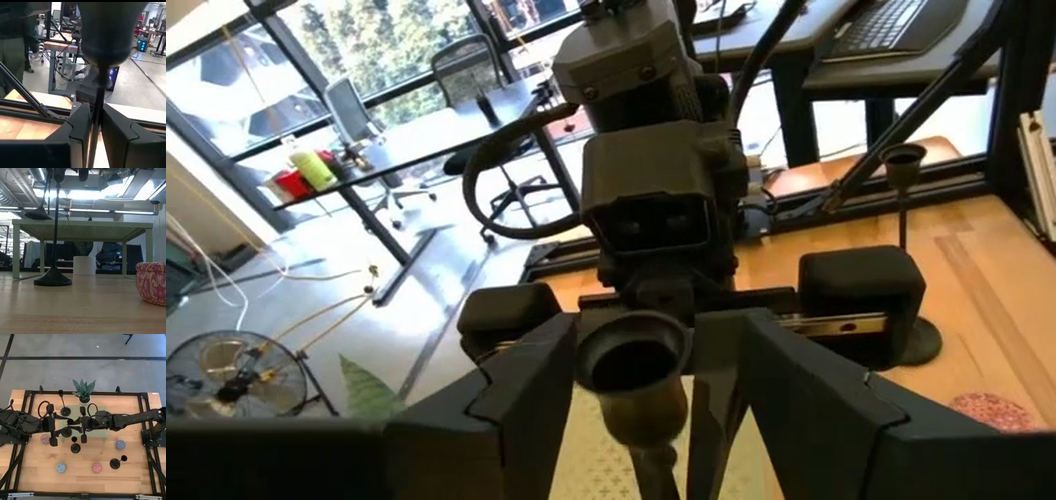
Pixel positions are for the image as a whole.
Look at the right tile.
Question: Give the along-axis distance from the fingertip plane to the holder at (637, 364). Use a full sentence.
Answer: Only counting the approach direction, the holder at (637, 364) is forward of the fingertip plane by 0.3 in.

